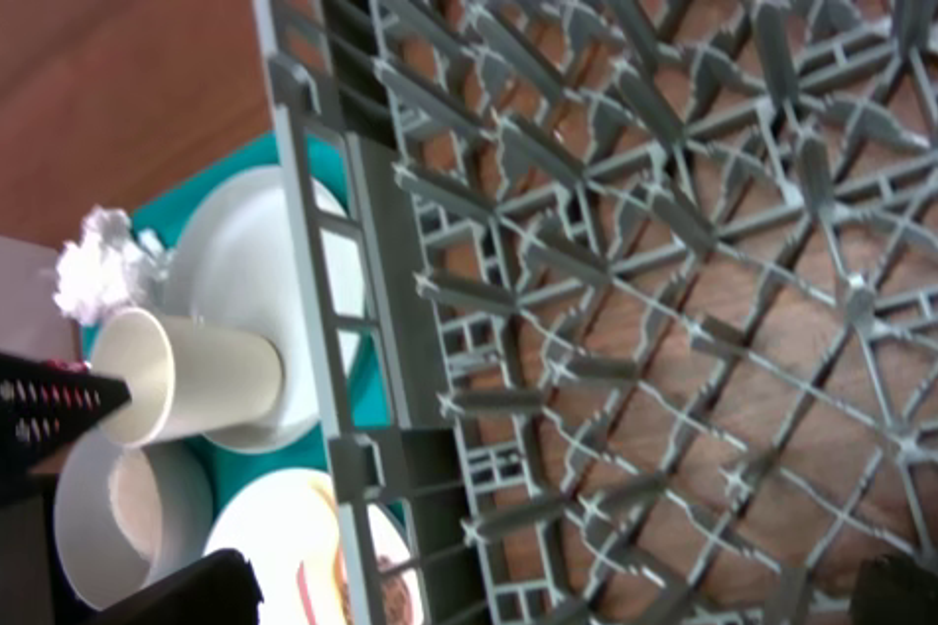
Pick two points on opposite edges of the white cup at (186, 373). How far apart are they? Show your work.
Actual size ≈ 6.7 cm
Opposite edges: (176, 316), (198, 432)
Size in the image = sqrt((198 - 176)^2 + (432 - 316)^2) = 118 px
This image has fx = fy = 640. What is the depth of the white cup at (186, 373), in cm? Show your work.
Distance = focal length * actual size / size in the image = 640 * 6.7 / 118 = 36.3 cm
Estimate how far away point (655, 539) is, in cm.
30.5
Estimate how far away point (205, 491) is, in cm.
43.5
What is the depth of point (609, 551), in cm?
30.3
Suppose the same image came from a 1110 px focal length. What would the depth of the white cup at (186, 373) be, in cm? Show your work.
Distance = focal length * actual size / size in the image = 1110 * 6.7 / 118 = 63.0 cm
